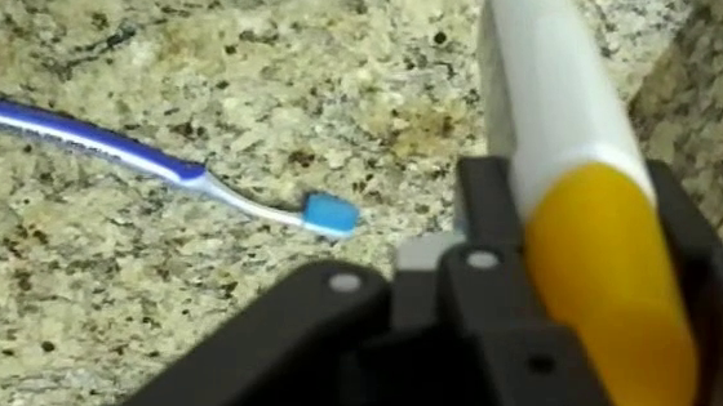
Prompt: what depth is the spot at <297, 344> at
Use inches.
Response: About 4.3 in.

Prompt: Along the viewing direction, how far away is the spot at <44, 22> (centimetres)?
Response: About 33.1 cm.

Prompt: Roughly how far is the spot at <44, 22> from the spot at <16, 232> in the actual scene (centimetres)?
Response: About 10.3 cm.

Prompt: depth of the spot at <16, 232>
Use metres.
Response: About 0.395 m.

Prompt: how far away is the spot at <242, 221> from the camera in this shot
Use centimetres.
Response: About 41.0 cm.

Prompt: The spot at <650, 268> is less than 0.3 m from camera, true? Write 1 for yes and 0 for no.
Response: 1

